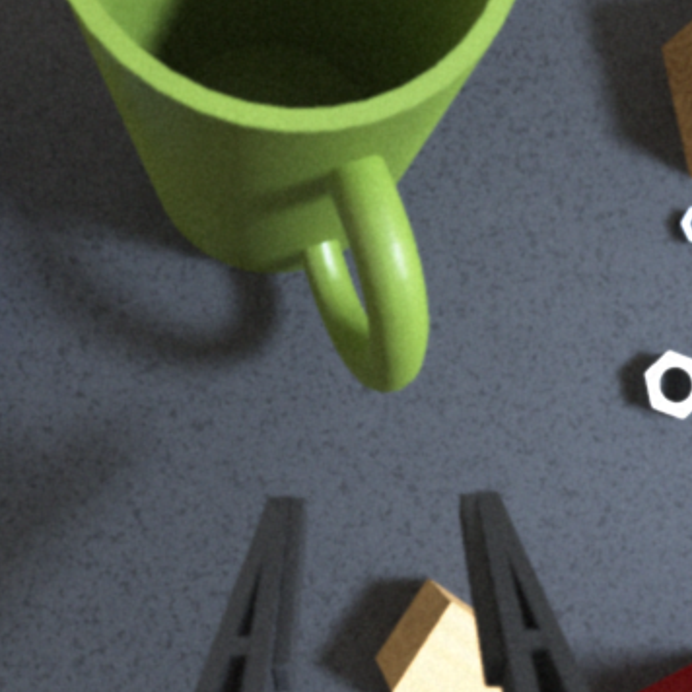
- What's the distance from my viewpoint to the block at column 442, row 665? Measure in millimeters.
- 184 mm.
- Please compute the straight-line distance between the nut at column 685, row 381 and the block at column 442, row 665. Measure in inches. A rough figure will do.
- 4 in.
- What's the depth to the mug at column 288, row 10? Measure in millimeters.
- 191 mm.
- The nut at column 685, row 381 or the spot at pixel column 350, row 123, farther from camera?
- The nut at column 685, row 381.
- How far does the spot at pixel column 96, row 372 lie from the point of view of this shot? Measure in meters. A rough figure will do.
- 0.20 m.
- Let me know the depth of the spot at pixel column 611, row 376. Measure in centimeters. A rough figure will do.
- 22 cm.
